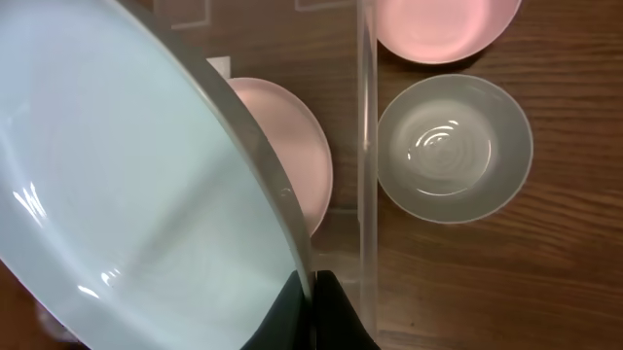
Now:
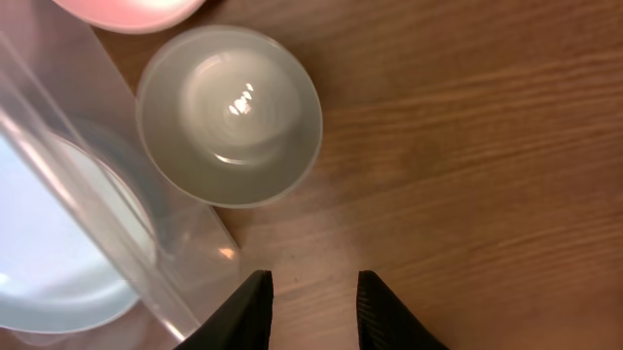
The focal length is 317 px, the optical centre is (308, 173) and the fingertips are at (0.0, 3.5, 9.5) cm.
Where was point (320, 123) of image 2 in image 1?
[515, 189]
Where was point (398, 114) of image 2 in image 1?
[585, 205]
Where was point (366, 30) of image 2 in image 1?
[580, 124]
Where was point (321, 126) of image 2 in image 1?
[514, 192]
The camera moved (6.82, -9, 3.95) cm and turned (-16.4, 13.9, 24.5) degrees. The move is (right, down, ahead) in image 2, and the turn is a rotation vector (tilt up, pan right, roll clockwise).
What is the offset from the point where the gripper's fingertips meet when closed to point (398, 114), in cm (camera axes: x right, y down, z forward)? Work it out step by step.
Match in image 1: (585, 205)
Lens distortion: small
With the camera's turn undone = (585, 205) rotated by (16.4, -13.9, -24.5) degrees = (456, 26)
Parallax in y = 26 − 114 = -88 px
Pixels from centre = 26 − 173 = -147 px
Depth = (focal length × move down − pixels from centre × move ahead) ÷ parallax = (317 × (-9) − (-147) × 3.95) ÷ (-88) = (-2853 − (-580.65)) ÷ (-88) = -2272.35 ÷ (-88) = 25.8 cm
Right of the camera = (x − centre x) × depth ÷ focal length = (398 − 308) × 25.8 ÷ 317 = 7.3 cm
Down from the camera = (y − centre y) × depth ÷ focal length = (114 − 173) × 25.8 ÷ 317 = -4.8 cm
Offset = (right, down, depth) − fingertips = (7.3, -4.8, 25.8) − (0.0, 3.5, 9.5) = (7.3, -8.3, 16.3) cm
Is that point where the fingertips would close? no
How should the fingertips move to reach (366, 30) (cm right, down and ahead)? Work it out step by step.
Match in image 1: (580, 124)
Lens distortion: small
With the camera's turn undone = (580, 124) rotated by (16.4, -13.9, -24.5) degrees = (435, -53)
Parallax in y = -53 − 30 = -83 px
Pixels from centre = -53 − 173 = -226 px
Depth = (focal length × move down − pixels from centre × move ahead) ÷ parallax = (317 × (-9) − (-226) × 3.95) ÷ (-83) = (-2853 − (-892.7)) ÷ (-83) = -1960.3 ÷ (-83) = 23.6 cm
Right of the camera ≈ 4.3 cm
Down from the camera ≈ -10.8 cm
Offset = (right, down, depth) − fingertips = (4.3, -10.8, 23.6) − (0.0, 3.5, 9.5) = (4.3, -14.3, 14.1) cm
Is that point where the fingertips would close? no
